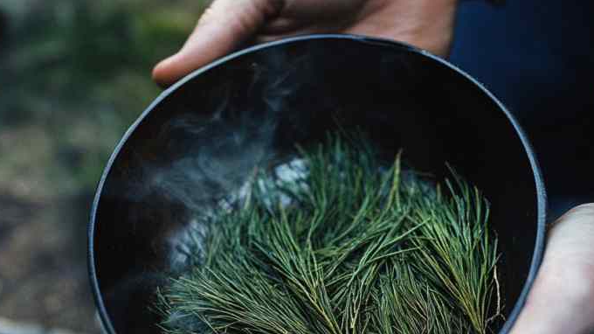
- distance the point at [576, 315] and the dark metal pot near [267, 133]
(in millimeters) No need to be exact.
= 173
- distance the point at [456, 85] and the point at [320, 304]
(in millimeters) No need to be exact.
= 106
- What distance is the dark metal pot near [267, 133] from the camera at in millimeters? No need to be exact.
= 502
